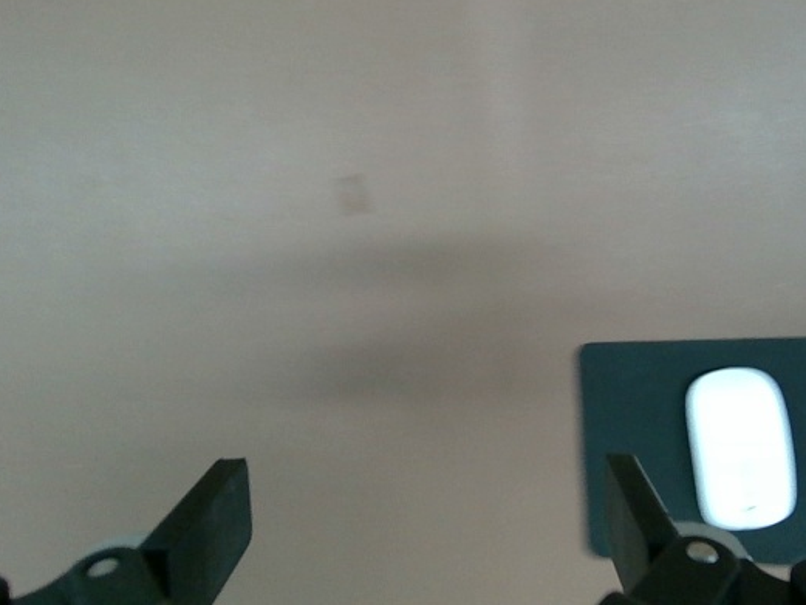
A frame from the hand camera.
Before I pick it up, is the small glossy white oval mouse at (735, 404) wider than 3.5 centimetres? Yes
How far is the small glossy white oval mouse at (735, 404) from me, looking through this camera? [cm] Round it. It's 40 centimetres away.
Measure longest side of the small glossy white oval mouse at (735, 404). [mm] Best guess, 113 millimetres.
